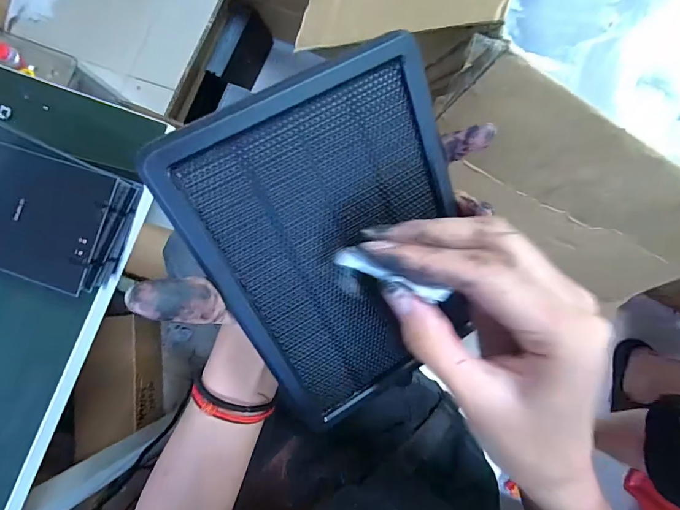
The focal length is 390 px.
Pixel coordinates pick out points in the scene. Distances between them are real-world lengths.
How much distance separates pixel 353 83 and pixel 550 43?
0.383 metres

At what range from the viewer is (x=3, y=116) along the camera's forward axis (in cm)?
40.1

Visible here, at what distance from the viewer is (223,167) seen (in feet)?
0.473

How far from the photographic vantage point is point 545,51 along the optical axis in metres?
0.423

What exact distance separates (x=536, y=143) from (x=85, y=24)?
1.658 m

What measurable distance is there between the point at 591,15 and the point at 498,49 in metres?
0.256

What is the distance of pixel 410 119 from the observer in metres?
0.166

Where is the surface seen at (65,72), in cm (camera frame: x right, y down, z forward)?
(-63.7, -42.4, 89.5)

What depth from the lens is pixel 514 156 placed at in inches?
11.40

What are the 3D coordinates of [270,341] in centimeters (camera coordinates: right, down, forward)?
(-3.2, 4.0, 17.7)

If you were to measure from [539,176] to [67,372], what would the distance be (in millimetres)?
461

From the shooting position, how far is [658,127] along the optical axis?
41.4cm

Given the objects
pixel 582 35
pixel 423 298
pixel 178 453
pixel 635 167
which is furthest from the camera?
pixel 582 35

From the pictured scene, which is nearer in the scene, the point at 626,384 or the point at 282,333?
the point at 282,333

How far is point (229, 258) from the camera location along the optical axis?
0.157 metres

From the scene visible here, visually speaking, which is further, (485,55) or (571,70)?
(571,70)

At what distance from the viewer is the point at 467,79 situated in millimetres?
247

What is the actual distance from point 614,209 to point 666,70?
228 millimetres

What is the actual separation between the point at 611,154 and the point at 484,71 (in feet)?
0.396

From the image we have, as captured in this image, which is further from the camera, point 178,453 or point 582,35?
point 582,35

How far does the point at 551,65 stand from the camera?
42.3 cm

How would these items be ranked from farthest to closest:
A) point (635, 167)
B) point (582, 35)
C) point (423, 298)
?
point (582, 35), point (635, 167), point (423, 298)

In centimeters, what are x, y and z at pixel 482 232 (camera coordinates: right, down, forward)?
(5.5, -0.9, 15.0)
